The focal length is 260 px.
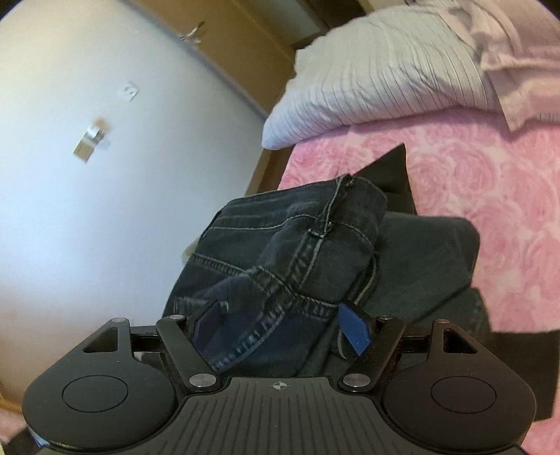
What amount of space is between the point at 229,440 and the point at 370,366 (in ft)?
0.138

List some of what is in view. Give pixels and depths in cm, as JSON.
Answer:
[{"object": "striped pillow", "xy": [377, 70], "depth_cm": 46.7}]

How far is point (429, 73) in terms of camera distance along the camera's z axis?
1.238 feet

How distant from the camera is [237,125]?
1456mm

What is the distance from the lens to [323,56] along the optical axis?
0.689 metres

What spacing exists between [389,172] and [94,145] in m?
1.182

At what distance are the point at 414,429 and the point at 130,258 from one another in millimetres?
1269

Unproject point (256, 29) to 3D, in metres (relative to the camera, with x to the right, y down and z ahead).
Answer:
(-0.145, -1.693, 1.516)

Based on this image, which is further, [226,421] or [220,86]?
[220,86]

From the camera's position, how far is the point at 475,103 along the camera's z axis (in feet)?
1.169

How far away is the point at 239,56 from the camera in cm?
142.7

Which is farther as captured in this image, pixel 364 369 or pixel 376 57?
pixel 376 57

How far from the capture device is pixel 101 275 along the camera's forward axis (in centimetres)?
99.0

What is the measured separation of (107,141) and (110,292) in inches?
27.72

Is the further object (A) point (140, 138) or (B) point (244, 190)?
(B) point (244, 190)

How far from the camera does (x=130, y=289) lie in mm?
1095

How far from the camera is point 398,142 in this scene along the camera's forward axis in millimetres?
519

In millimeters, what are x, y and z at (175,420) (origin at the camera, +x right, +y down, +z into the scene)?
(-21, 37, 42)
